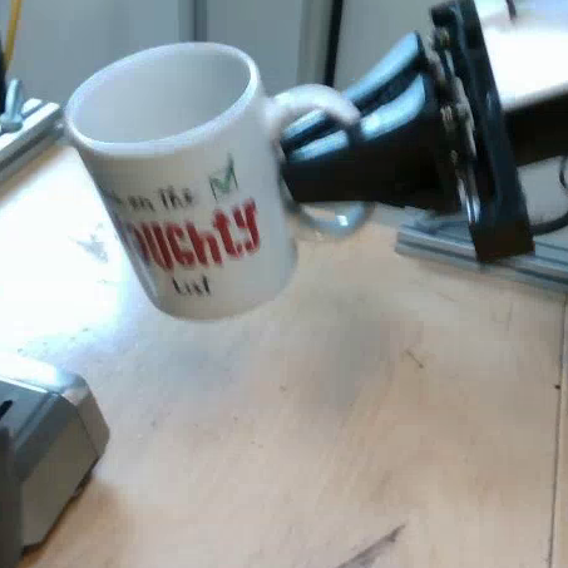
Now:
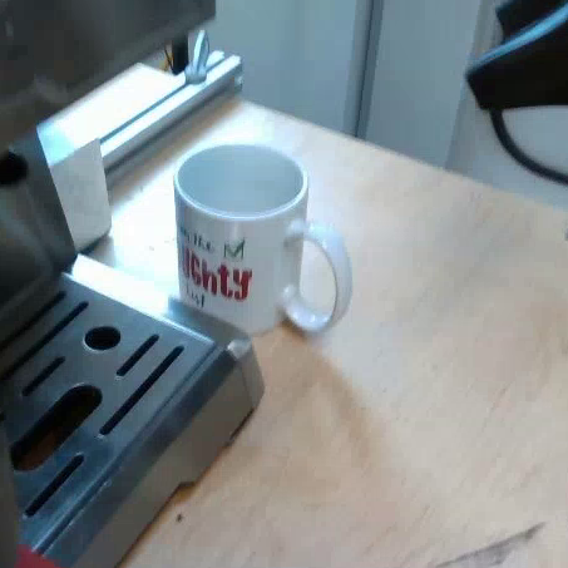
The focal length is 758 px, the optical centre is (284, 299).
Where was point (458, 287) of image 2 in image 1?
[299, 309]
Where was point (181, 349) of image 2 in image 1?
[10, 403]
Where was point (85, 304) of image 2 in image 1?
out of view
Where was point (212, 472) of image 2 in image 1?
[60, 531]
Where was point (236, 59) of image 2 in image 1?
[54, 105]
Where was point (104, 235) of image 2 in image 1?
out of view
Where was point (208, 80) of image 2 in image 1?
[25, 127]
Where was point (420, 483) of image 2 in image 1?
[280, 506]
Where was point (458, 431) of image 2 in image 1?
[312, 449]
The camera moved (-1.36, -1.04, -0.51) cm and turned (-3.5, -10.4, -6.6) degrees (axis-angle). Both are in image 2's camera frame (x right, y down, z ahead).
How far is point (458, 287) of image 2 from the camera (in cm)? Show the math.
In image 1: (299, 309)
Lens distortion: small
Without the rotation = (299, 309) rotated by (3.5, 10.4, 6.6) degrees = (440, 272)
Disparity in x = 440 − 458 = -18 px
Pixels from centre = 440 − 284 = 156 px
Depth = (focal length × move right − pixels from centre × move ahead) / disparity = (758 × (-1.36) − 156 × (-0.51)) / (-18) = (-1030.88 − (-79.56)) / (-18) = -951.32 / (-18) = 52.9 cm
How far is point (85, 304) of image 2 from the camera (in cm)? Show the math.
In image 1: out of view, so can't triangulate
Depth by eye ≈ 42.5 cm
